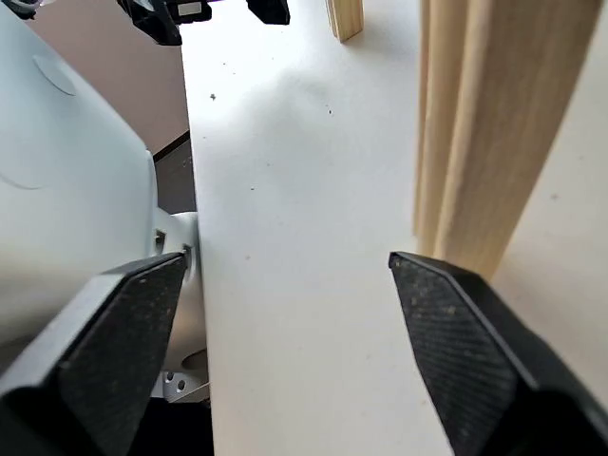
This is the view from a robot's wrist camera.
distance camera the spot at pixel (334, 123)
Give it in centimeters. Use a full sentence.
In camera coordinates, the spot at pixel (334, 123) has a depth of 17.8 cm.
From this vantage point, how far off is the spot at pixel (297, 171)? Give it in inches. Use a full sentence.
The spot at pixel (297, 171) lies at roughly 6.9 in from the camera.
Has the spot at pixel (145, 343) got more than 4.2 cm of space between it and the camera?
Yes.
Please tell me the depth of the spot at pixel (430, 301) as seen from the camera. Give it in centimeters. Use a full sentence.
Seen from the camera, the spot at pixel (430, 301) lies at a depth of 7.4 cm.
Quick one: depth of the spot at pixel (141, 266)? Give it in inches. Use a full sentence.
The range from the camera to the spot at pixel (141, 266) is 3.0 in.
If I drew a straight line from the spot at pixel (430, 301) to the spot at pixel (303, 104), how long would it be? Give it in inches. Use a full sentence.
The spot at pixel (430, 301) and the spot at pixel (303, 104) are 6.8 in apart.
